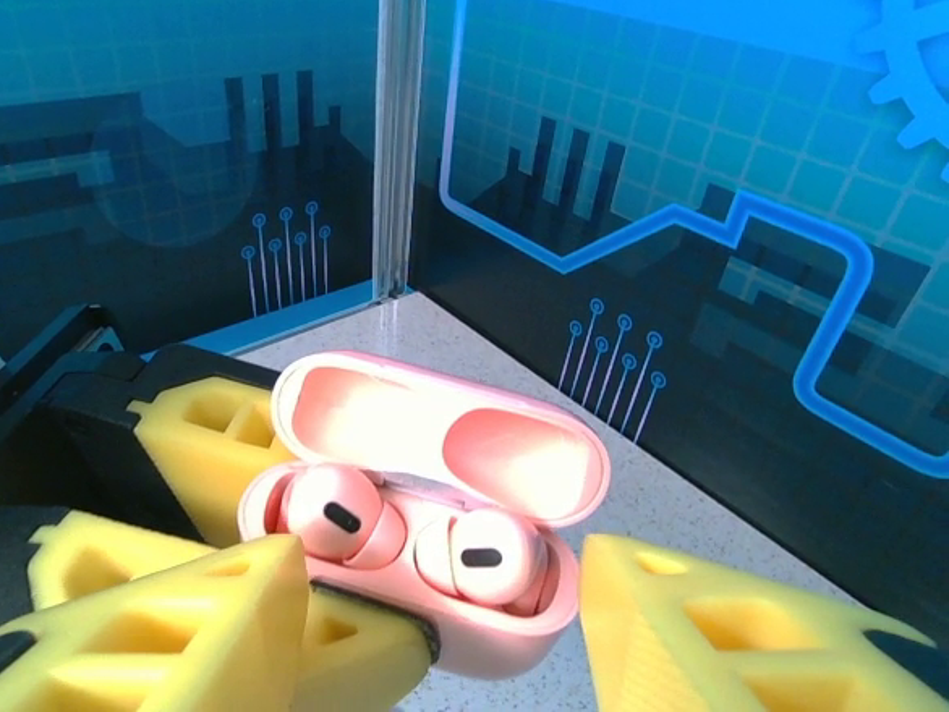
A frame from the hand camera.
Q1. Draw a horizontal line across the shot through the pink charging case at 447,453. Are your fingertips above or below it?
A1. Below

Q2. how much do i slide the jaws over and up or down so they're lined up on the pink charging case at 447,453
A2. Right by 0.1 cm / up by 0.4 cm

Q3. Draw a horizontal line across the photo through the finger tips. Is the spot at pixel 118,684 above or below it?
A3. Below

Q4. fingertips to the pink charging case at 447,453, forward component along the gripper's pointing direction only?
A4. 2.1 cm

